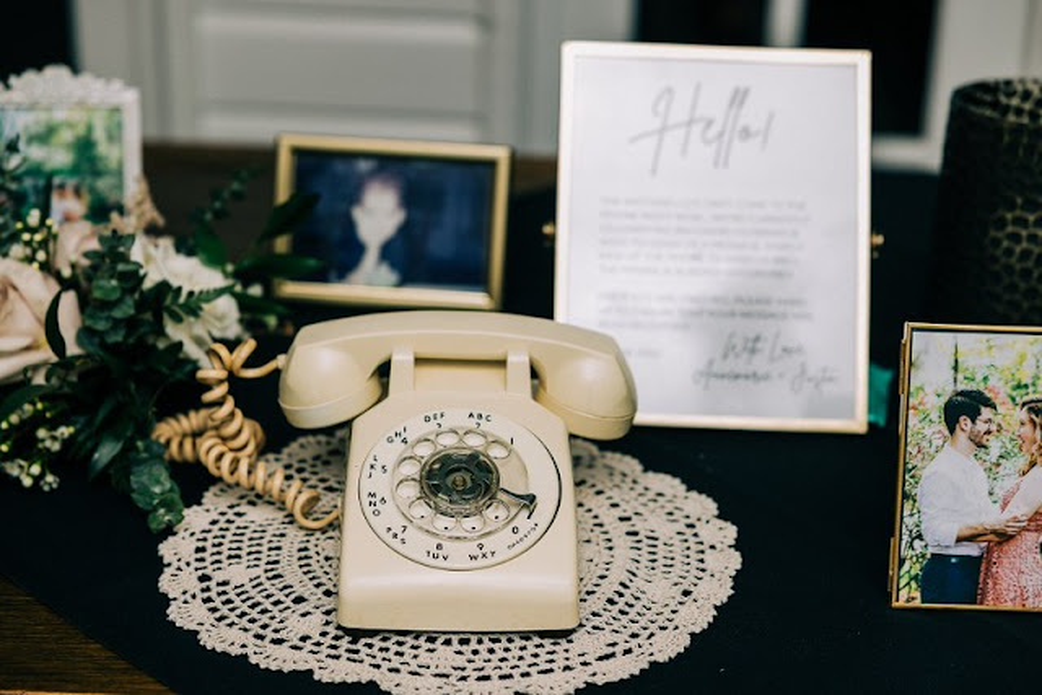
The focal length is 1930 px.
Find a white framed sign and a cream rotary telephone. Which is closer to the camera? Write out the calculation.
White framed sign: at (720, 228), depth ≈ 133.1 cm
Cream rotary telephone: at (455, 461), depth ≈ 114.3 cm
Compare the depths: 114.3 < 133.1
Closer to the camera: cream rotary telephone
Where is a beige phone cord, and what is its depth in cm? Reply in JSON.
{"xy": [235, 437], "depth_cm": 124.0}
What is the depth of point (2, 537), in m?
1.179
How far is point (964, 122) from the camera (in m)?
1.308
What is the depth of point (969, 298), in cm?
133.2
